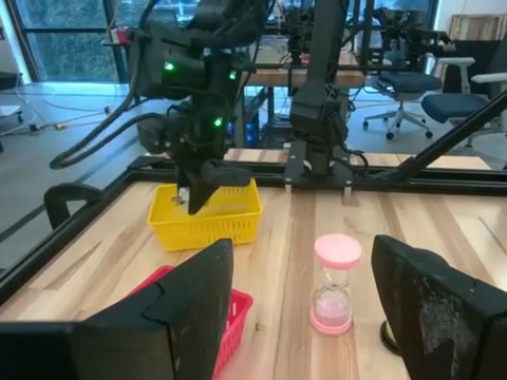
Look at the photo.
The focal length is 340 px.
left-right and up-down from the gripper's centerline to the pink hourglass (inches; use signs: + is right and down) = [+1.9, +5.7]
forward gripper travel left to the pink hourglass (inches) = 7.5
